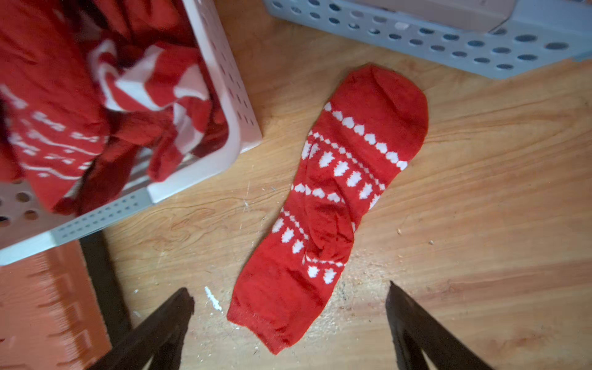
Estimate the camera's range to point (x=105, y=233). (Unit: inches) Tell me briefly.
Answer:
Measured from the camera, point (x=105, y=233) is 9 inches away.
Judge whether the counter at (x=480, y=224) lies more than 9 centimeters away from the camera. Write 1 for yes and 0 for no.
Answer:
1
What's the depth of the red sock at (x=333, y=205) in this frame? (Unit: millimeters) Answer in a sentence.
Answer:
The range from the camera to the red sock at (x=333, y=205) is 174 millimeters.
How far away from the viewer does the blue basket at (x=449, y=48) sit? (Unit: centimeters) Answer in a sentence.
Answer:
Along the camera's viewing axis, the blue basket at (x=449, y=48) is 14 centimeters out.
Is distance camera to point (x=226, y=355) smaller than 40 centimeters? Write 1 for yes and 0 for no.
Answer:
1
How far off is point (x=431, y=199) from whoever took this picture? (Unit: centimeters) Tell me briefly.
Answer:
The depth of point (x=431, y=199) is 18 centimeters.
